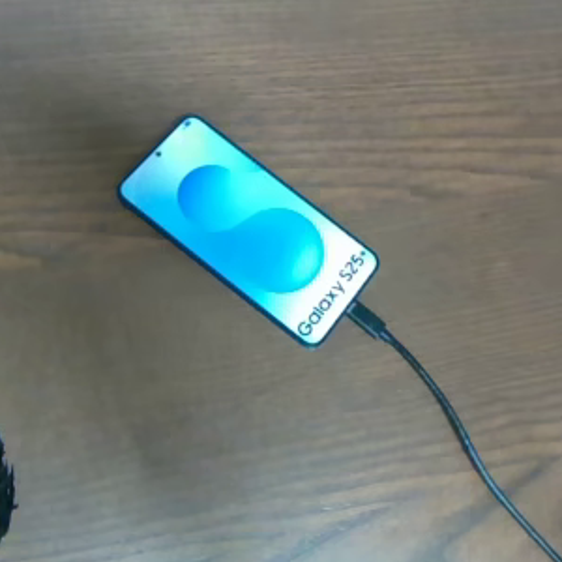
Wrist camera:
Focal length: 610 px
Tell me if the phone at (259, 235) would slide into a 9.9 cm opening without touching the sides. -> Yes.
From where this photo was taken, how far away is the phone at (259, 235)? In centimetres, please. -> About 37.6 cm.
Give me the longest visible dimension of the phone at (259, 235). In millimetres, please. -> About 155 mm.
